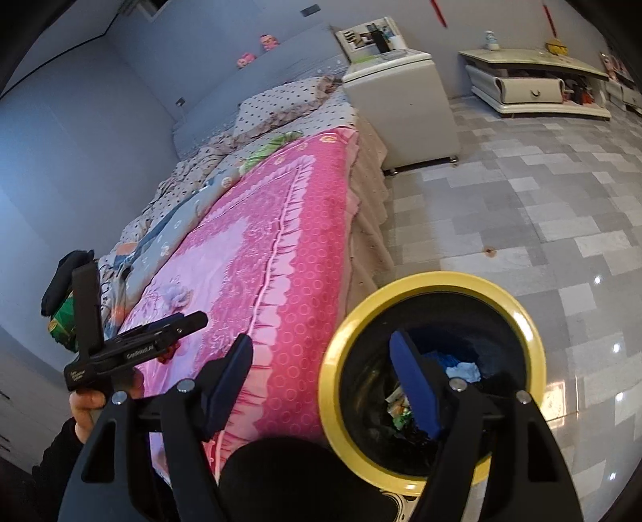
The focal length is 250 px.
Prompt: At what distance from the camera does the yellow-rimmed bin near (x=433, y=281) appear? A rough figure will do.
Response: I'd estimate 0.30 meters.

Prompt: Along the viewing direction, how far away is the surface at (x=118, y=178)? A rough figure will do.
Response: About 1.59 meters from the camera.

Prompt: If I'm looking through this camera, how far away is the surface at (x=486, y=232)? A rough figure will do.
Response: It's roughly 0.78 meters from the lens.

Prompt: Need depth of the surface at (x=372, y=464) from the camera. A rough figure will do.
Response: Roughly 0.20 meters from the viewpoint.

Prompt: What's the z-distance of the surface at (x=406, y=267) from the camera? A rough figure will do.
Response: Roughly 0.88 meters.

